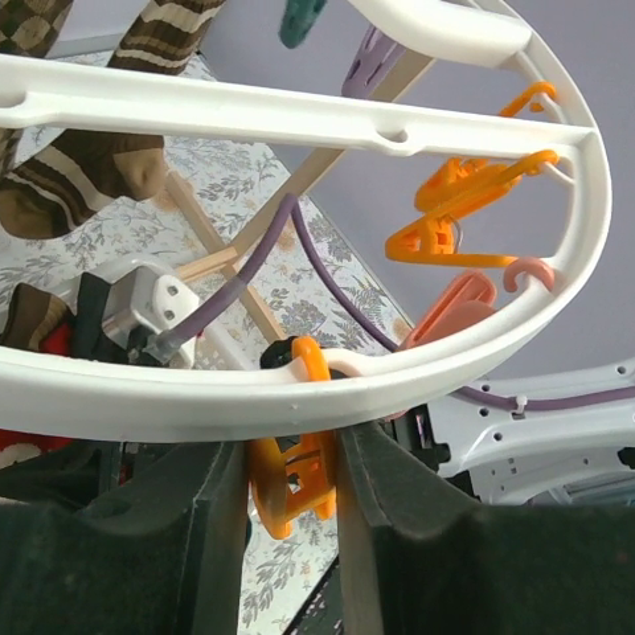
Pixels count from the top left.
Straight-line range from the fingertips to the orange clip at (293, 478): 0.03 m.
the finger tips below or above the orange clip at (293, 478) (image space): Above.
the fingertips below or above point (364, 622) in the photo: Above.
